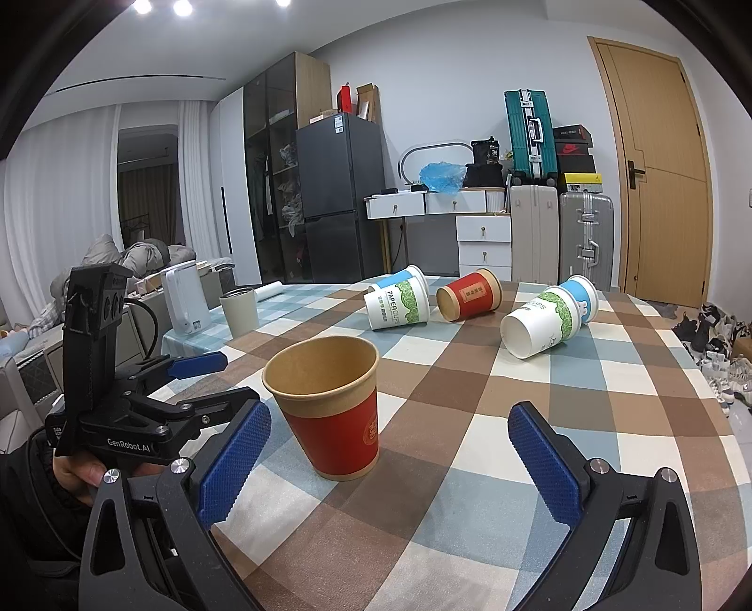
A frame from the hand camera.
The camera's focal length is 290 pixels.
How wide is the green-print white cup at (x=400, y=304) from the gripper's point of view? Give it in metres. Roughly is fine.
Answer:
about 0.06 metres
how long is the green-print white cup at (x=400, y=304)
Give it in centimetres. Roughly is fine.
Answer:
about 9 centimetres
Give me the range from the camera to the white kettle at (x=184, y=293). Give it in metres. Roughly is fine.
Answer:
about 0.72 metres
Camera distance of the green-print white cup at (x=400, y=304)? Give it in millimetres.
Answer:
about 400 millimetres
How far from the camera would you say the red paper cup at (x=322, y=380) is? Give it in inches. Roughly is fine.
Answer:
about 8 inches
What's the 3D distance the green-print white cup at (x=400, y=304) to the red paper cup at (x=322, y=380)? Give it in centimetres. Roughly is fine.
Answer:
about 22 centimetres
